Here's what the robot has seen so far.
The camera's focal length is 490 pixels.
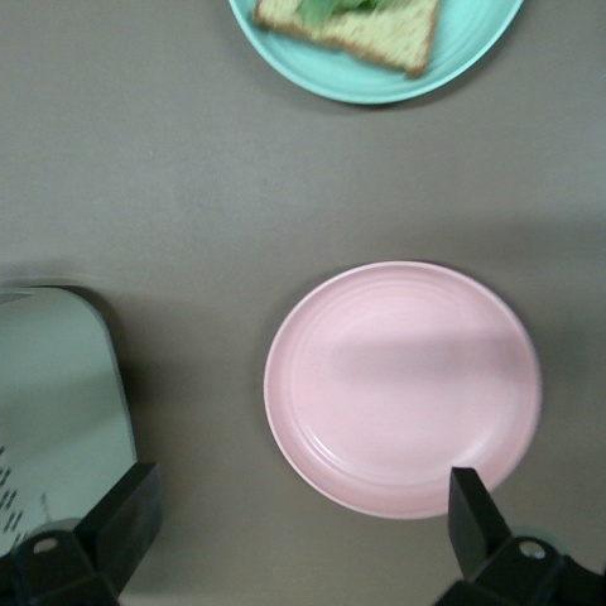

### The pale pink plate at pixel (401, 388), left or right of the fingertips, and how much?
60 millimeters right

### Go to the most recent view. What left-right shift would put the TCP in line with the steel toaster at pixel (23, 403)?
172 millimeters left

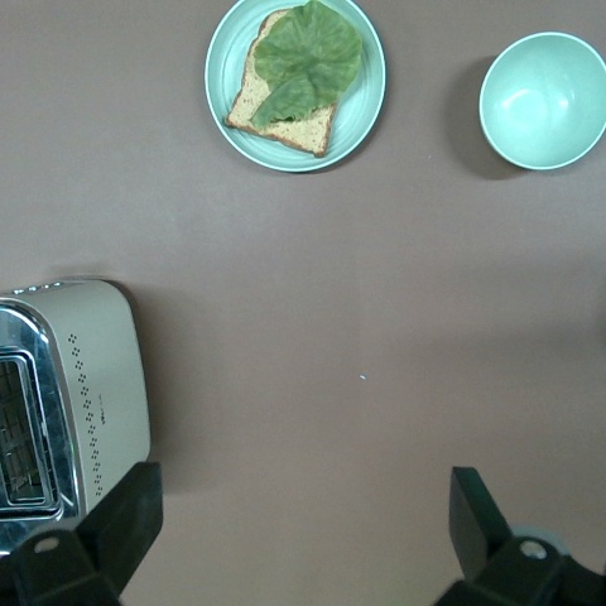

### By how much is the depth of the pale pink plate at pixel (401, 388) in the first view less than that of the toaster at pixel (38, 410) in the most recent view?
68 millimeters

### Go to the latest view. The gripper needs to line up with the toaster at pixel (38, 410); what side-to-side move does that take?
265 millimeters left

